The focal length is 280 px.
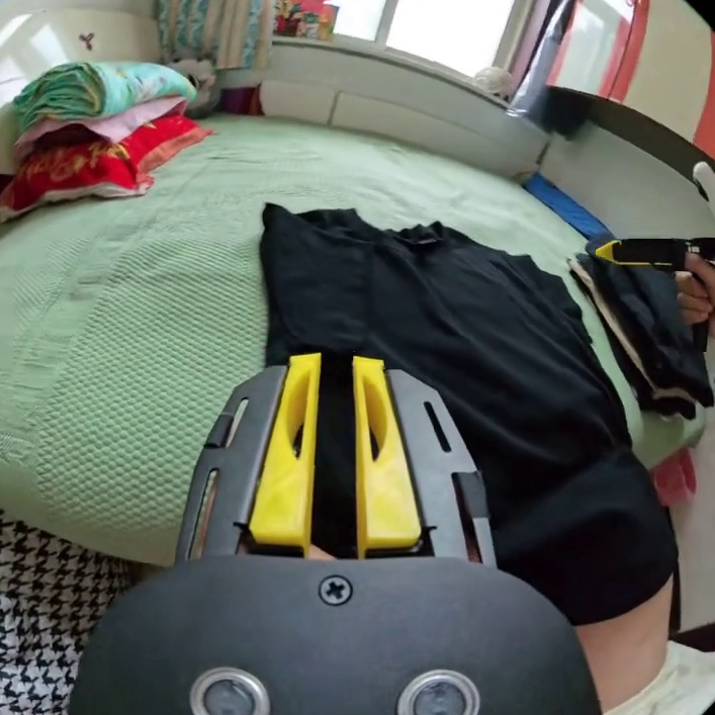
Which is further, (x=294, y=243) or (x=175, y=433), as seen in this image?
(x=294, y=243)

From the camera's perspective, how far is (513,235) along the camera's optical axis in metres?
0.593

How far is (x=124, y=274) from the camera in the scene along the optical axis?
240 millimetres

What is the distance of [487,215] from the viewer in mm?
640

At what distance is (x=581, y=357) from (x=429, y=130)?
1496 millimetres

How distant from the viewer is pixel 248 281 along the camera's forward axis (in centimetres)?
27.1

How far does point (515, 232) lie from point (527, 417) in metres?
0.563

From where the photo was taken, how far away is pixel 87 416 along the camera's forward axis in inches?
6.05

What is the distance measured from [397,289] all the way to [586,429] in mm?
279

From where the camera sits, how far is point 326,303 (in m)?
0.276

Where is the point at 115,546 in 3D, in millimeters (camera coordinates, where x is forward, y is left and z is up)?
(138, 187, -144)

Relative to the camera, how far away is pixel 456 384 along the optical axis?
0.870 ft

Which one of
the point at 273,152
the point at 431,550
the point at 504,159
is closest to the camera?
the point at 431,550

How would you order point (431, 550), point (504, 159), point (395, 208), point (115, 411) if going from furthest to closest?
point (504, 159) > point (395, 208) > point (115, 411) > point (431, 550)

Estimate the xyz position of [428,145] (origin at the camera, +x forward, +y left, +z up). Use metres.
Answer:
(1.277, -0.391, 1.144)

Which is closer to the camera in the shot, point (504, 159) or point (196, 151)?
point (196, 151)

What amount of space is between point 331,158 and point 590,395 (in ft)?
2.541

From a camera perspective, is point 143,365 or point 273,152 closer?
point 143,365

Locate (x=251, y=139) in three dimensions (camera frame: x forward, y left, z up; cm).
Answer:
(70.9, 32.0, 69.4)

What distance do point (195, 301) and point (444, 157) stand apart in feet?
4.795

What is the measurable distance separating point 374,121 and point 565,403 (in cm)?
153.8

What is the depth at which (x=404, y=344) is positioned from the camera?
278mm

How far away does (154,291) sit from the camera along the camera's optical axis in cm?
23.8
